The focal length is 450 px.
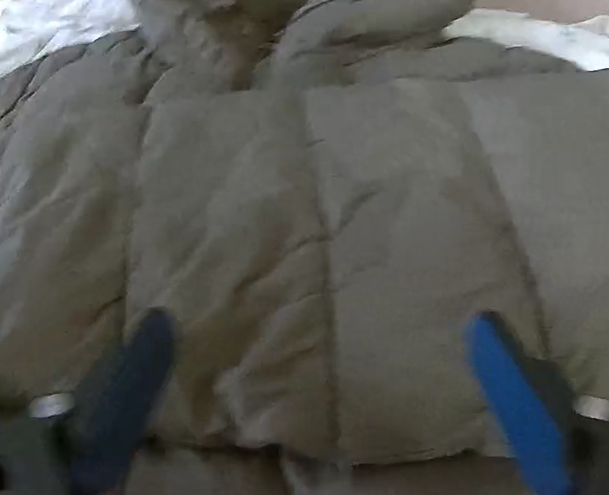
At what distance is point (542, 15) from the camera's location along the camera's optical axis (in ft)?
1.121

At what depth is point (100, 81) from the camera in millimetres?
251

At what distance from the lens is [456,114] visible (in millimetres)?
183

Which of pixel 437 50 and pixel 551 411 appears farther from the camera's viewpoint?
pixel 437 50

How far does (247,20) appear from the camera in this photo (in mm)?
290

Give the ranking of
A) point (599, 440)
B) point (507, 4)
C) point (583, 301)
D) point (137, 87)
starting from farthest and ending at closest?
point (507, 4), point (137, 87), point (583, 301), point (599, 440)

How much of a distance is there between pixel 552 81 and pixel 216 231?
6.86 inches

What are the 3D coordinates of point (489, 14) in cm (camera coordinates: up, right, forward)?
(20.7, 16.8, 34.3)

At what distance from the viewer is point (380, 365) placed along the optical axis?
0.131 meters

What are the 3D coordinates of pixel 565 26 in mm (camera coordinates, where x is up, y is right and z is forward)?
(194, 238, 324)

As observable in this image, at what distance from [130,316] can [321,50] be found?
19.2 cm

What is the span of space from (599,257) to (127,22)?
42.4 centimetres

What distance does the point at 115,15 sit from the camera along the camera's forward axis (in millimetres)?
372

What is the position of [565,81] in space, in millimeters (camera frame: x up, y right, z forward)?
(79, 130, 187)

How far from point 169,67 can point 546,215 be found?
232mm

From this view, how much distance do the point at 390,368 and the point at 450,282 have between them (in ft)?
0.116

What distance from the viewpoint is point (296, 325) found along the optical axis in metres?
0.139

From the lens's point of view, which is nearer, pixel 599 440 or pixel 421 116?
pixel 599 440

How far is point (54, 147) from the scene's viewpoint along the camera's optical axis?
173 mm

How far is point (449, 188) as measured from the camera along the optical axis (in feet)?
0.530

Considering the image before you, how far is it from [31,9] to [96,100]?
27.4 cm

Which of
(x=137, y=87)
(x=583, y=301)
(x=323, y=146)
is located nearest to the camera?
(x=583, y=301)

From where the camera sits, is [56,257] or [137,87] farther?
[137,87]
